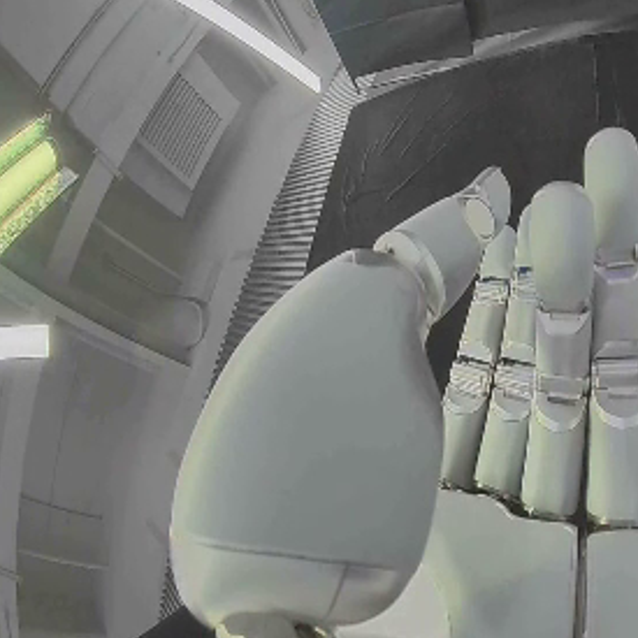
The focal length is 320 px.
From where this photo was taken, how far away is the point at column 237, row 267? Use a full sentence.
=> Measured from the camera, the point at column 237, row 267 is 161.8 centimetres away.
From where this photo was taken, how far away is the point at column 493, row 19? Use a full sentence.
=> Measured from the camera, the point at column 493, row 19 is 83.2 centimetres away.
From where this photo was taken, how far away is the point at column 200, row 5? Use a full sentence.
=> Measured from the camera, the point at column 200, row 5 is 113.0 centimetres away.
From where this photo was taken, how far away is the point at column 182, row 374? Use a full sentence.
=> Measured from the camera, the point at column 182, row 374 is 156.4 centimetres away.
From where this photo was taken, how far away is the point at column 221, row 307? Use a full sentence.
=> Measured from the camera, the point at column 221, row 307 is 155.9 centimetres away.
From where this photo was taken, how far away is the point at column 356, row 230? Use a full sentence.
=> Measured from the camera, the point at column 356, row 230 is 105.1 centimetres away.
